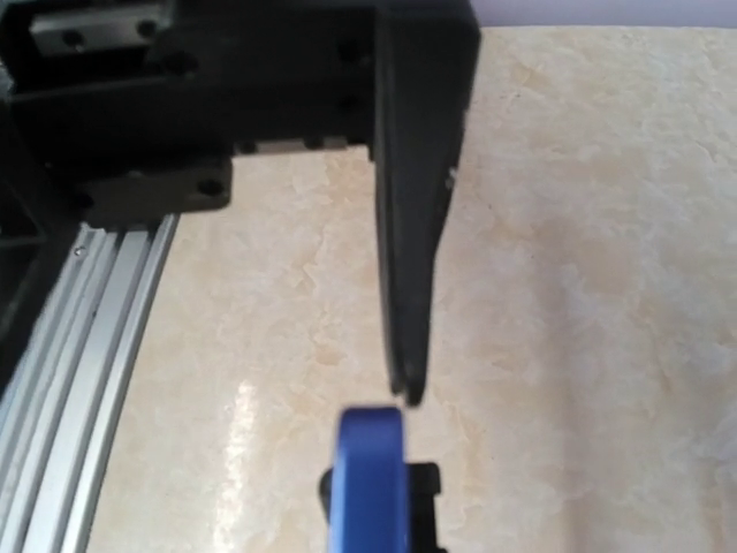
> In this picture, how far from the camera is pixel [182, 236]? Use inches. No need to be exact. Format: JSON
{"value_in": 18}
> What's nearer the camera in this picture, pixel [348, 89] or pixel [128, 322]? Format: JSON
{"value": "pixel [348, 89]"}
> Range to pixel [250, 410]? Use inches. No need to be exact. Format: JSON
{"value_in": 15}
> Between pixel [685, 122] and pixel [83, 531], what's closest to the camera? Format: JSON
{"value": "pixel [83, 531]"}
